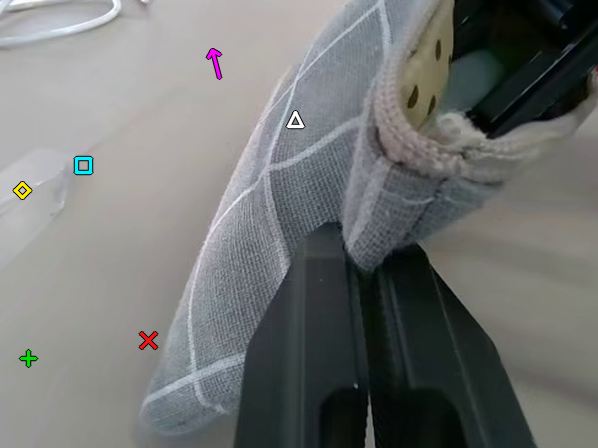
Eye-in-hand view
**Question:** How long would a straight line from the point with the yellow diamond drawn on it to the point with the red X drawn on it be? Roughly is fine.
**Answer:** 13 centimeters.

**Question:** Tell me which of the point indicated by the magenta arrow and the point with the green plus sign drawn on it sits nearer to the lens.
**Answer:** The point with the green plus sign drawn on it.

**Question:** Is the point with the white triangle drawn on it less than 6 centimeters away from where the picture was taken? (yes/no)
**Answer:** No.

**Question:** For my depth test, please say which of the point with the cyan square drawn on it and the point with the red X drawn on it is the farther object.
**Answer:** The point with the cyan square drawn on it.

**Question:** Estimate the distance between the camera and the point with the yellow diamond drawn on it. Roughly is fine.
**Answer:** 23 centimeters.

